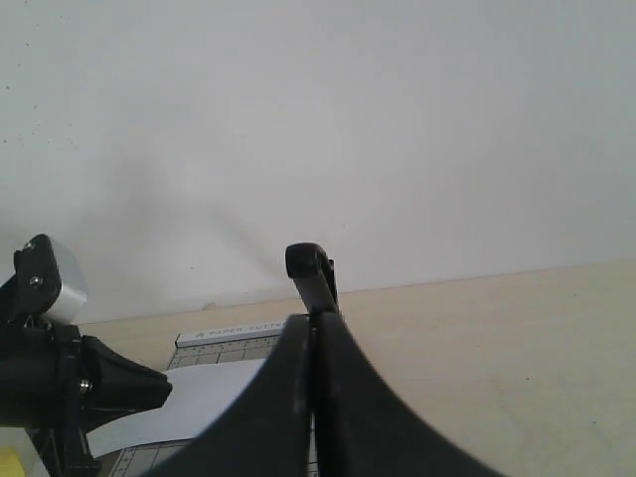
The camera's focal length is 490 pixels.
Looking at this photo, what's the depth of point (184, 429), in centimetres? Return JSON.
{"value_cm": 41.7}
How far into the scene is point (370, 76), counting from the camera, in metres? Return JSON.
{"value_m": 0.589}
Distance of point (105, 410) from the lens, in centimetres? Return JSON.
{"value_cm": 30.1}
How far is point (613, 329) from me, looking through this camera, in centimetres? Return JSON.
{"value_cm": 51.5}
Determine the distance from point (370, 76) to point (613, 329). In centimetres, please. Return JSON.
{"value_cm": 38.4}
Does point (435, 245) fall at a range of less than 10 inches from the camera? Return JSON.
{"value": false}
